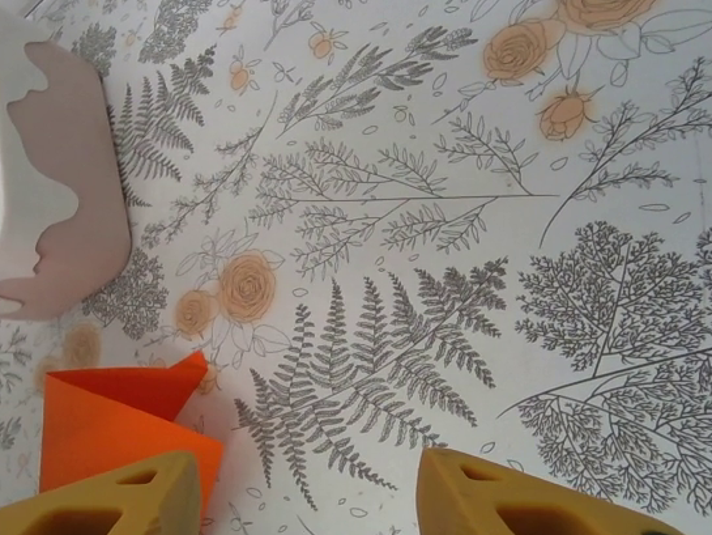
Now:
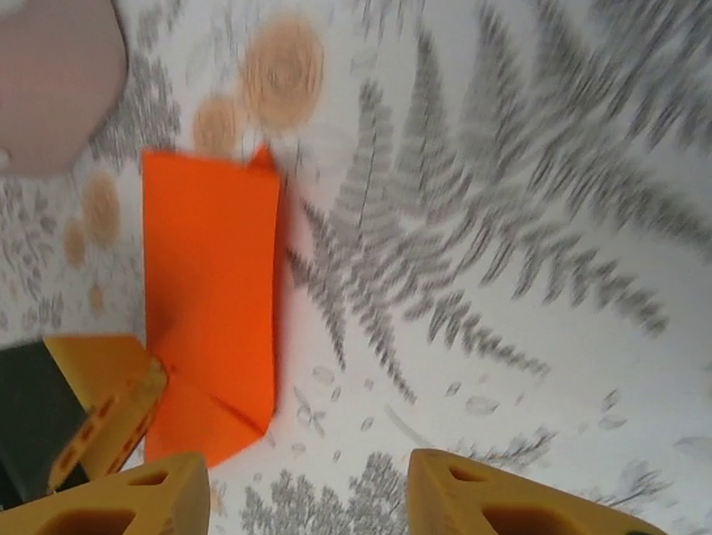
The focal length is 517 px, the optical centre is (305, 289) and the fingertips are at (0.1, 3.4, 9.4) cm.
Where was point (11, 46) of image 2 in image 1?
[59, 238]
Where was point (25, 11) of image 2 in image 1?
[72, 218]
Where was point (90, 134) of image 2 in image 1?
[85, 297]
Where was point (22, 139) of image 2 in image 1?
[34, 296]
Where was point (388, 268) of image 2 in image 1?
[305, 420]
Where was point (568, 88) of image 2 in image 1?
[408, 329]
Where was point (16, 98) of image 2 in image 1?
[49, 271]
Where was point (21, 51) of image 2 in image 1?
[65, 243]
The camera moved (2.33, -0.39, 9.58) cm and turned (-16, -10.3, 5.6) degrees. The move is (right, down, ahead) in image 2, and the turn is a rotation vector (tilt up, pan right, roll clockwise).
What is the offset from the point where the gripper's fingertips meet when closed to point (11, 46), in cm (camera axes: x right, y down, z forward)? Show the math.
In image 1: (59, 238)
Lens distortion: small
Without the rotation = (59, 238) rotated by (16, 10.3, -5.6) degrees = (144, 113)
Shift in x = 144 - 11 = 133 px
Pixels from centre = 144 - 305 = -161 px
Depth = (focal length * move right - pixels from centre * move ahead) / shift = (517 * 2.33 - (-161) * 9.58) / 133 = (1204.61 - (-1542.38)) / 133 = 2746.99 / 133 = 20.7 cm
Right of the camera: about -12.0 cm
Down from the camera: about -9.8 cm
Offset = (right, down, depth) - fingertips = (-12.0, -9.8, 20.7) - (0.1, 3.4, 9.4) = (-12.1, -13.2, 11.3) cm
Would the fingertips close on that exact spot? no
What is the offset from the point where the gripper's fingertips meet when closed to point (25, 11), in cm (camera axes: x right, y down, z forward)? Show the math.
In image 1: (72, 218)
Lens distortion: small
Without the rotation = (72, 218) rotated by (16, 10.3, -5.6) degrees = (152, 91)
Shift in x = 152 - 25 = 127 px
Pixels from centre = 152 - 305 = -153 px
Depth = (focal length * move right - pixels from centre * move ahead) / shift = (517 * 2.33 - (-153) * 9.58) / 127 = (1204.61 - (-1465.74)) / 127 = 2670.35 / 127 = 21.0 cm
Right of the camera: about -11.5 cm
Down from the camera: about -11.5 cm
Offset = (right, down, depth) - fingertips = (-11.5, -11.5, 21.0) - (0.1, 3.4, 9.4) = (-11.6, -14.9, 11.6) cm
Would the fingertips close on that exact spot? no
